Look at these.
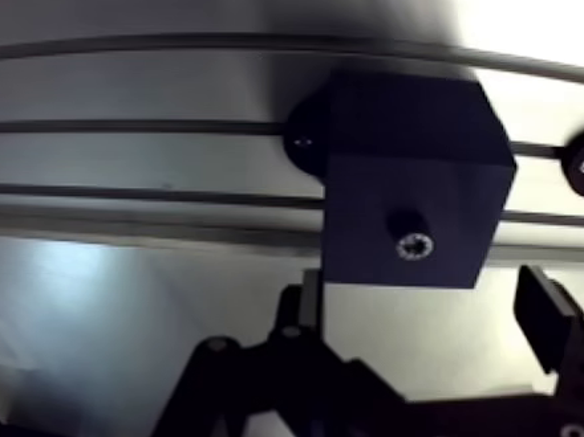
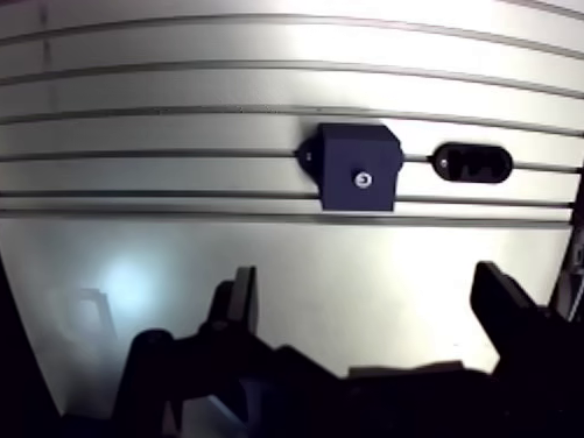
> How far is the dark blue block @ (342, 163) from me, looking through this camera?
42.9 cm
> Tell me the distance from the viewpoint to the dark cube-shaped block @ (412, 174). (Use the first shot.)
19.0 cm
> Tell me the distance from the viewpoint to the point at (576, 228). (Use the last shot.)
53.4 cm
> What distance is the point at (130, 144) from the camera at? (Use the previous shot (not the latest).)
27.8 cm
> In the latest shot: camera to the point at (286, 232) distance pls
52.9 cm
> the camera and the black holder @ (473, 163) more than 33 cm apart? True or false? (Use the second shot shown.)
true
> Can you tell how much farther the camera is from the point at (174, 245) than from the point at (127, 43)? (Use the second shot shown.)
9.5 cm
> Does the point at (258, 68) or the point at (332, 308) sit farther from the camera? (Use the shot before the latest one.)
the point at (332, 308)
